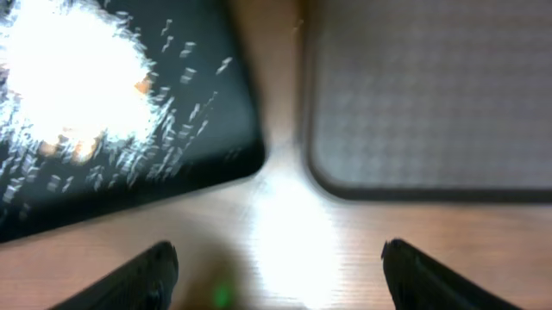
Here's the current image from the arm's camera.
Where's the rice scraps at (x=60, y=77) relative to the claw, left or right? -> left
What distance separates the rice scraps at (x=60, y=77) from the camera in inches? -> 8.3 in
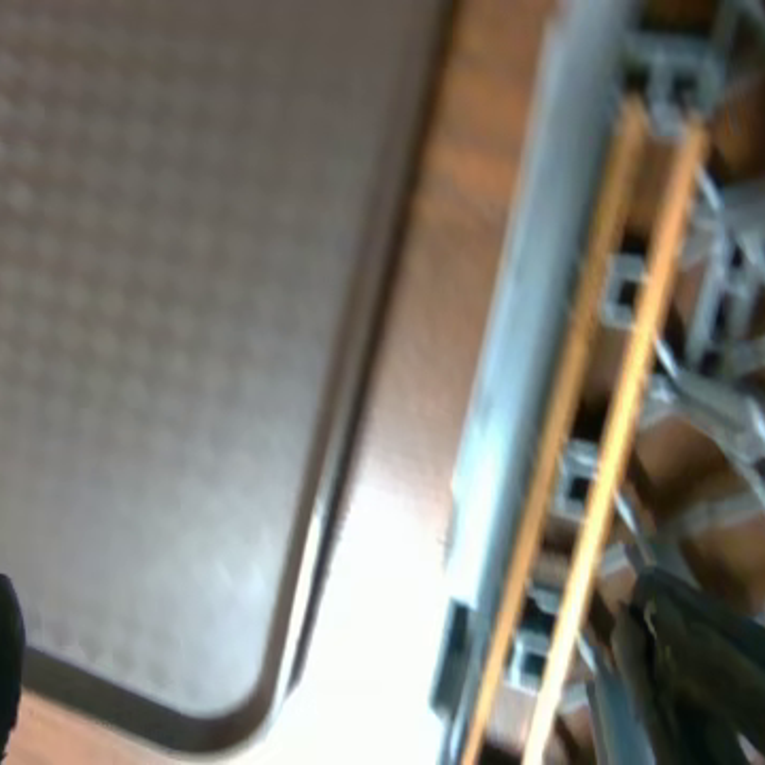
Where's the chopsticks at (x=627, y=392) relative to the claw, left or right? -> right
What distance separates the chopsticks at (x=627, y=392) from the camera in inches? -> 8.9 in
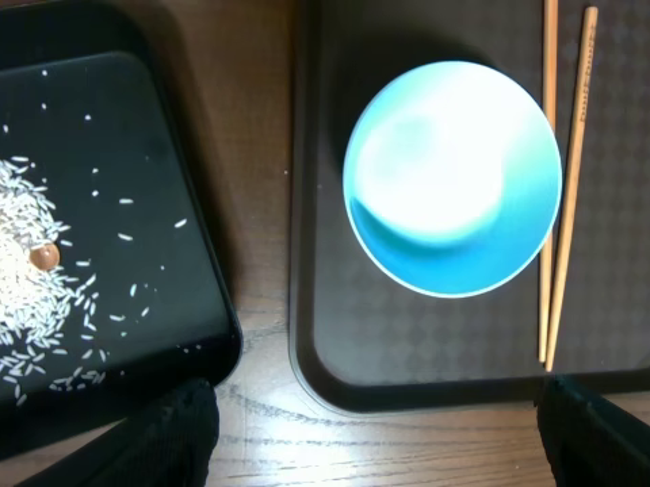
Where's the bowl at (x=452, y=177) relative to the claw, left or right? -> right
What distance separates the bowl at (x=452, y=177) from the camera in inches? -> 10.6 in
